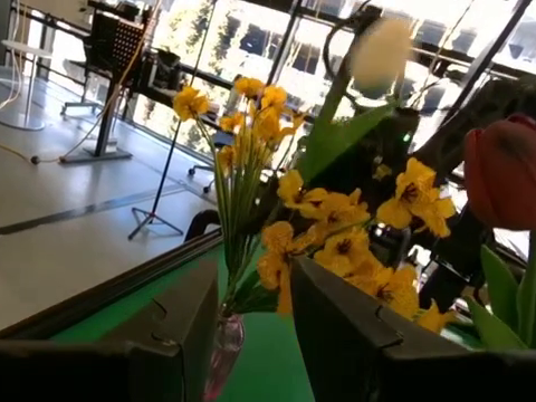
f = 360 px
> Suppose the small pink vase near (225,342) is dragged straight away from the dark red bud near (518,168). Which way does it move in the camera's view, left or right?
Left
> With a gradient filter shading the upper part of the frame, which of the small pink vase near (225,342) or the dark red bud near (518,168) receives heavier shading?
The dark red bud
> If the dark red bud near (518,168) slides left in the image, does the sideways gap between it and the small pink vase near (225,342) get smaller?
Yes
